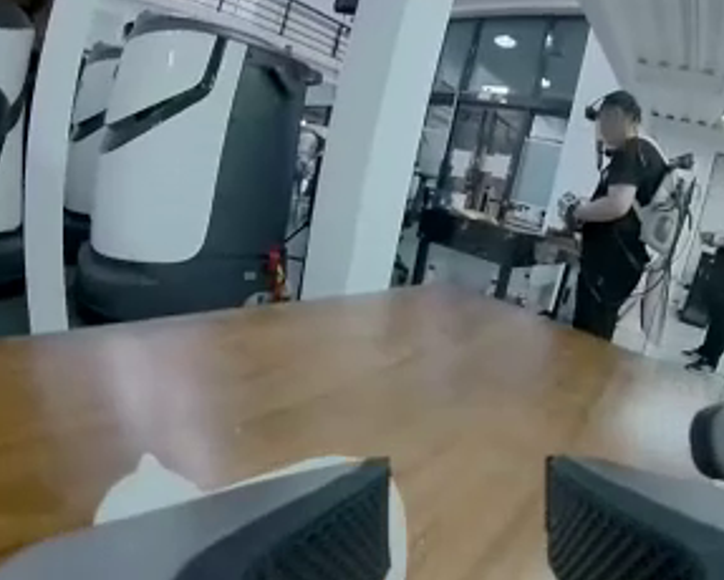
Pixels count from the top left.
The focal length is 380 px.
- Quick check: how far is the tabletop at column 490, row 394 from point column 525, row 64 (m)?
- About 7.16 metres
- Find the distance between the tabletop at column 490, row 394 and the camera. (in m)
- About 0.43 metres
- What distance is point column 291, row 155 from the camera at (m)?
- About 1.52 metres
- camera to point column 182, row 223 distance pls
(in m)
- About 1.33 metres
